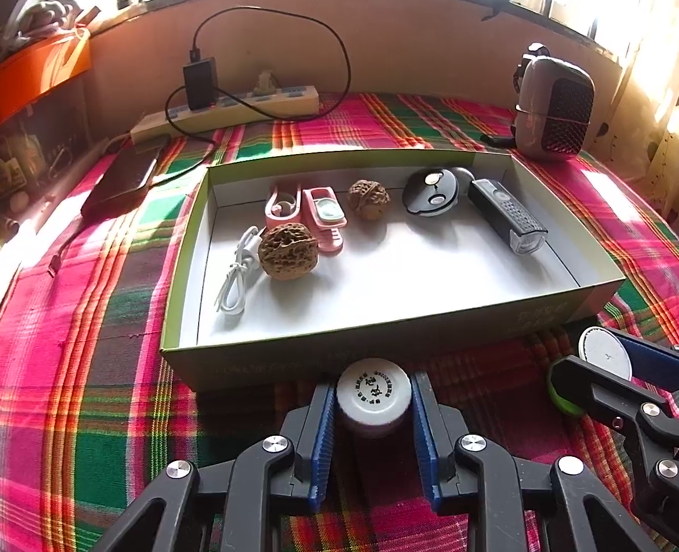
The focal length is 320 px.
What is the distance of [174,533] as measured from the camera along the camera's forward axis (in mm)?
45

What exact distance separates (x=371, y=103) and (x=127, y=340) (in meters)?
0.426

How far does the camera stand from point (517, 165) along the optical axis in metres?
0.226

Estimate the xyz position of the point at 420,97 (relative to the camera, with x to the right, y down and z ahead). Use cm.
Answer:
(12.7, -30.2, 47.3)

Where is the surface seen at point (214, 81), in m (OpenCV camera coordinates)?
(-0.171, -0.259, 0.351)

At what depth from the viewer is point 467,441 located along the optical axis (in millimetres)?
73

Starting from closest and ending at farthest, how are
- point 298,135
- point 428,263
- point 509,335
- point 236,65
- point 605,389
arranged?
point 605,389 < point 509,335 < point 428,263 < point 298,135 < point 236,65

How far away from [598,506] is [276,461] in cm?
8.1

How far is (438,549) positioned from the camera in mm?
85

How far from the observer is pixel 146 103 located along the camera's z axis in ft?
1.356

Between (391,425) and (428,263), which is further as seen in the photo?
(428,263)

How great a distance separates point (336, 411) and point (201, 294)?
0.325 ft

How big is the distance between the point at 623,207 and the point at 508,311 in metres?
0.316

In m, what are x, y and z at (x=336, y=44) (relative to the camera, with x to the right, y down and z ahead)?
(-0.014, -0.361, 0.413)

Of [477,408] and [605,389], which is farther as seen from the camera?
[477,408]

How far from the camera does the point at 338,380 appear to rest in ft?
0.378

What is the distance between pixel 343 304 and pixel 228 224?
0.103 meters

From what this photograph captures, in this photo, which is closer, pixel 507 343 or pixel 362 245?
pixel 507 343

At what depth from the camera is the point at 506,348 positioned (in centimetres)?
14.6

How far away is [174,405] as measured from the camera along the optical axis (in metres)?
0.127

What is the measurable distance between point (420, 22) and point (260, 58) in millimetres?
256

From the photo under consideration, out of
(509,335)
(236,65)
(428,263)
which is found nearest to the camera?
(509,335)

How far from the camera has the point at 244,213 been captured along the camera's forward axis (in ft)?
0.720
